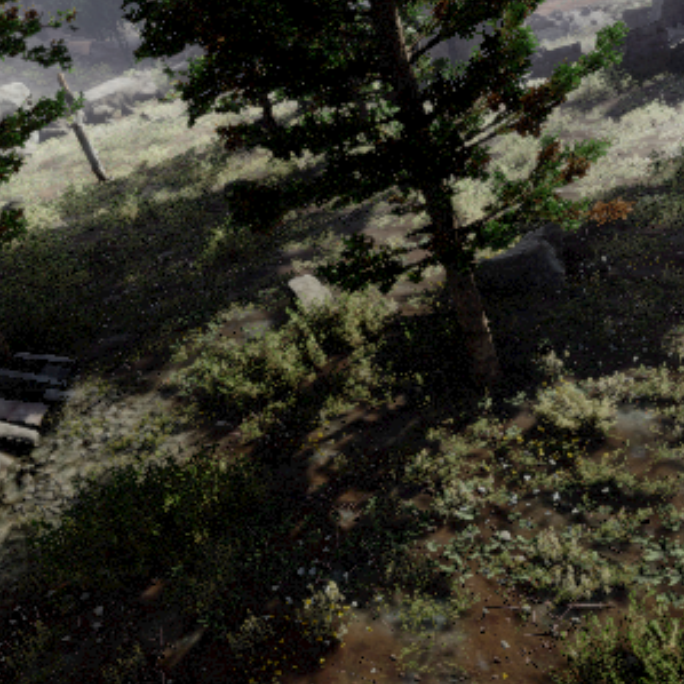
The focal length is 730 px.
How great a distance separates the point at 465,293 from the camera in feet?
29.0

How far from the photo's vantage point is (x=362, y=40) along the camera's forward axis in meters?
14.8

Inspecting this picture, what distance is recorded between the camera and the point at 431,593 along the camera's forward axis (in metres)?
6.54

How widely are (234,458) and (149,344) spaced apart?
5.34 meters

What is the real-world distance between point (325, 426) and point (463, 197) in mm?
8880

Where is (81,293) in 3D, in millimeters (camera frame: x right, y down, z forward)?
(-6133, -1112, 16546)

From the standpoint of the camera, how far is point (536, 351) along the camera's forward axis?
9.95 metres

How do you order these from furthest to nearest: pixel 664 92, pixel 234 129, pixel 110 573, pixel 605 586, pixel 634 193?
pixel 664 92 → pixel 634 193 → pixel 234 129 → pixel 110 573 → pixel 605 586

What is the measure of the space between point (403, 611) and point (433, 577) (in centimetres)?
42

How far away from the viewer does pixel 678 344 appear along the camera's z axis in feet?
30.1

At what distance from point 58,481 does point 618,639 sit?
7.19 m

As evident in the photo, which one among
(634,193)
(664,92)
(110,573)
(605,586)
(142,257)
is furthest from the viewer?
(664,92)

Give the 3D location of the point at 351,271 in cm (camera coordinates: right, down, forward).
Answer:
(6, -82, 872)

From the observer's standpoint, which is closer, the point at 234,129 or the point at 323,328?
the point at 234,129

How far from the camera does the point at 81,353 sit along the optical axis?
13170mm

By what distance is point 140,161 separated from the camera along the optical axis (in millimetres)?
30138

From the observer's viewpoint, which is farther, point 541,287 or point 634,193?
point 634,193

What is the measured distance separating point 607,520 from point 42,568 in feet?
20.3

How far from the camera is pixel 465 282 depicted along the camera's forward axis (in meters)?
8.81

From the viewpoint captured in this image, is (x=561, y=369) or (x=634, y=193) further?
(x=634, y=193)

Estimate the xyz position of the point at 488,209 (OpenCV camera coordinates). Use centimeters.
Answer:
(174, -161, 938)

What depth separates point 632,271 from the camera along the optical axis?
40.1 ft

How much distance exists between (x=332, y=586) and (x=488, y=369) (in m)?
3.68
